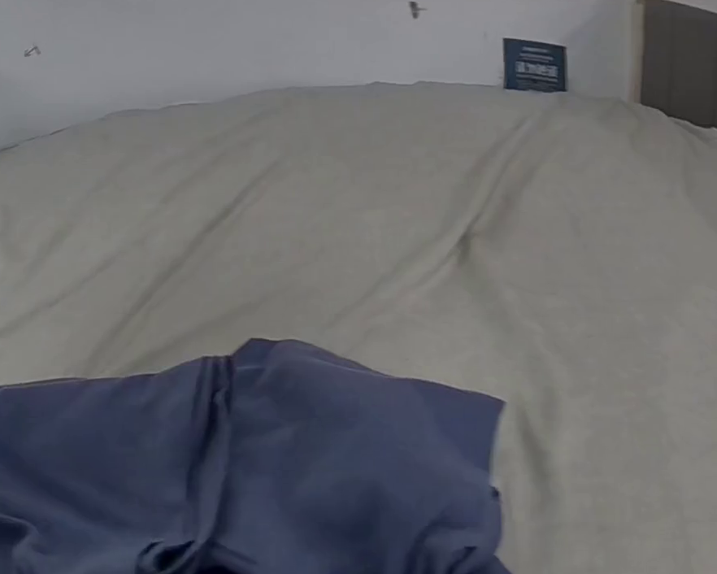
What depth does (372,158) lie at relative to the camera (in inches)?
22.33

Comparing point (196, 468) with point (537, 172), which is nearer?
point (196, 468)

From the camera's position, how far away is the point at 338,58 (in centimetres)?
111.7

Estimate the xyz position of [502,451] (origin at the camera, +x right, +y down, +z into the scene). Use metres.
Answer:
(0.083, 0.083, 0.240)

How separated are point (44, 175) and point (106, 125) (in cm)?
32.9

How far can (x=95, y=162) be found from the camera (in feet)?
2.27

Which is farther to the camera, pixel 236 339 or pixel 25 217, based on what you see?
pixel 25 217

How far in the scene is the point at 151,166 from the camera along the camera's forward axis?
61.8 cm

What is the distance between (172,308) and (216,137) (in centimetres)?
45.8

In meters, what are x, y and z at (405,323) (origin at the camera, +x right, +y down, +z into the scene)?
(0.032, 0.024, 0.324)

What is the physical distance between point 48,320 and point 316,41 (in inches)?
39.71

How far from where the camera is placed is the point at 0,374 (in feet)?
0.91

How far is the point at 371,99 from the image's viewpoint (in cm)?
87.4

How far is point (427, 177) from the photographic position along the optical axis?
517 millimetres

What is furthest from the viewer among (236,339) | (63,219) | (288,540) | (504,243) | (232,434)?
(63,219)

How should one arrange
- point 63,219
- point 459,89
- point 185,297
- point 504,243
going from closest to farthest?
point 185,297 → point 504,243 → point 63,219 → point 459,89

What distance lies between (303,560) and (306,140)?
594 millimetres

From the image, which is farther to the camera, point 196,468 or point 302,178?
point 302,178

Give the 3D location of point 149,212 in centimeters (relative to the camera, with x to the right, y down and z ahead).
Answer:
(-22.2, -9.1, 47.9)

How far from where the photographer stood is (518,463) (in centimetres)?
23.4

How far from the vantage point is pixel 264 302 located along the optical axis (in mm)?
341

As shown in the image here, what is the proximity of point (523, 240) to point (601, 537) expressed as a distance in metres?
0.27
